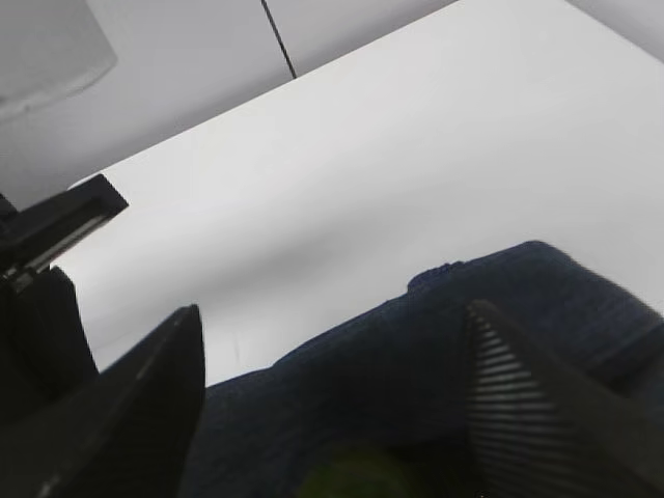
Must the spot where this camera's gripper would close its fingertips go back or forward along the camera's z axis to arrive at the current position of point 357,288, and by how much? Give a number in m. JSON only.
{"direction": "forward", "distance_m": 0.292}

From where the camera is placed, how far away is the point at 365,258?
16.91 inches

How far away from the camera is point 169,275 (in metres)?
0.49

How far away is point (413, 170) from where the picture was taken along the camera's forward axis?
478 mm

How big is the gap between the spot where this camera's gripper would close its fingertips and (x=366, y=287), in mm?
291

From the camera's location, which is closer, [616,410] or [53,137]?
[616,410]

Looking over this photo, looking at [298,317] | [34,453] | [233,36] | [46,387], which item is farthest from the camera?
[233,36]

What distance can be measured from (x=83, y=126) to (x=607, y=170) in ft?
1.86

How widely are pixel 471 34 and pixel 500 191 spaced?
0.25 m

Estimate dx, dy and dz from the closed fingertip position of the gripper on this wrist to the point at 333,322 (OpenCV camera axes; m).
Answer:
(0.000, 0.047, 0.279)

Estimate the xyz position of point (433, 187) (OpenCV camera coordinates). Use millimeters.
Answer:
(89, -38, 457)

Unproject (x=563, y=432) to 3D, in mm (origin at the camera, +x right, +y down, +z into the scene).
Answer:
(32, 28, 72)

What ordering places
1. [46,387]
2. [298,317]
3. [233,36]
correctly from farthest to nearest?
[233,36] > [298,317] > [46,387]

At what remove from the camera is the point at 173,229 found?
1.753 feet

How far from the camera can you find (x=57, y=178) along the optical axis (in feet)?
2.18

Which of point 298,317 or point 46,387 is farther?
point 298,317

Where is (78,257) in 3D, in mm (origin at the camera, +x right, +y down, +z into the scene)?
(-277, 30, 554)

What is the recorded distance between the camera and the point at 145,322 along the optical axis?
1.514 ft

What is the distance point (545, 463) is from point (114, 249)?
0.54 m

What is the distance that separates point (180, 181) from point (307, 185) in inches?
6.65

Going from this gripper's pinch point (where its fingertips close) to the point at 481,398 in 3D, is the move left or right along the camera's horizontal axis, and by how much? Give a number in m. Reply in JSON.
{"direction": "right", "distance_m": 0.031}

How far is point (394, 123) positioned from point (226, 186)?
0.631 feet

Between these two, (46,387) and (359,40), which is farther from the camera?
(359,40)

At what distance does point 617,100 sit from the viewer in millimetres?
453

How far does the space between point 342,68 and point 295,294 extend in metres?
0.33

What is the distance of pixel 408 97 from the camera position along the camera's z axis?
0.55 meters

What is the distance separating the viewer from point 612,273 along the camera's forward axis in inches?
13.89
